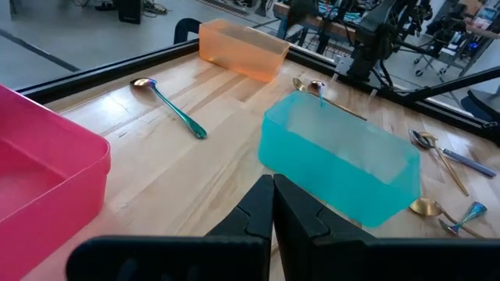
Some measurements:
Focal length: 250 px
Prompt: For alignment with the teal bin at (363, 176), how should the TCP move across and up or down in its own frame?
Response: Right by 4.1 inches, down by 2.6 inches

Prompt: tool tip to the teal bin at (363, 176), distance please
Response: 7.2 inches

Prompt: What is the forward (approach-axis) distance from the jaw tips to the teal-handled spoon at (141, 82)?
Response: 11.8 inches

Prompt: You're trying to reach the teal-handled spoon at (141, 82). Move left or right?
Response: Left

